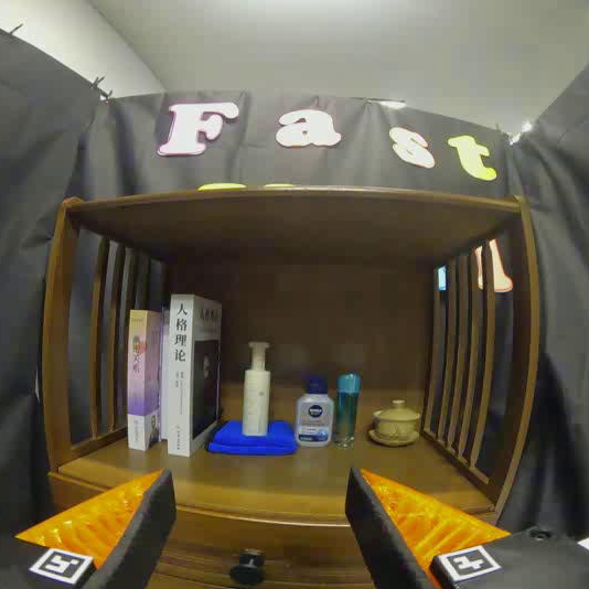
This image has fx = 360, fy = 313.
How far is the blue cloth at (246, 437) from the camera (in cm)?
55.8
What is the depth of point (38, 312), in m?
0.900
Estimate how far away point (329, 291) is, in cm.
69.1
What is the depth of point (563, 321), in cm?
79.5
